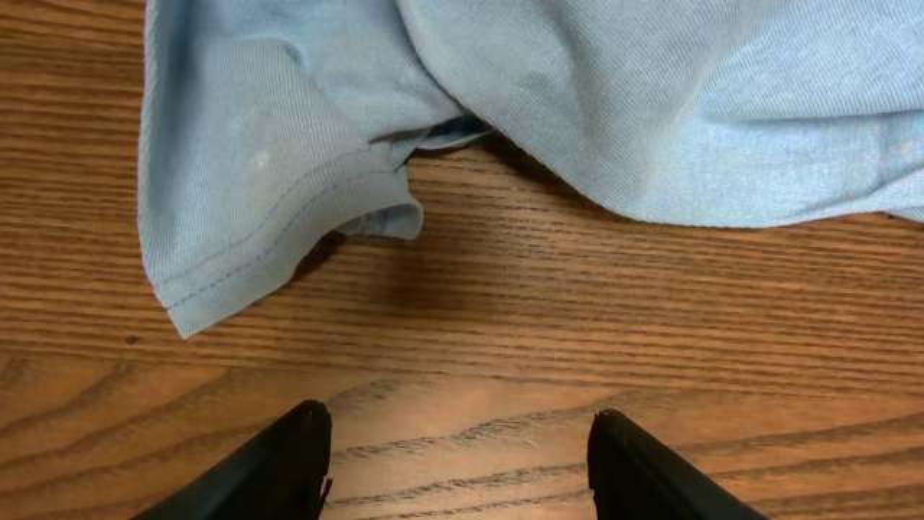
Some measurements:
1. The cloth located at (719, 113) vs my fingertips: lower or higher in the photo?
In the photo, the cloth located at (719, 113) appears higher than the fingertips.
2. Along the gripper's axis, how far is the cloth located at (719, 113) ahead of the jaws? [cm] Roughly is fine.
Estimated 6 cm.
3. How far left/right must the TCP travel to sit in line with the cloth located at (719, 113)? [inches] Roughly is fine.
Roughly 3 in right for the cloth located at (719, 113).
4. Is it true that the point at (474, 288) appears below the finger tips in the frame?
No.
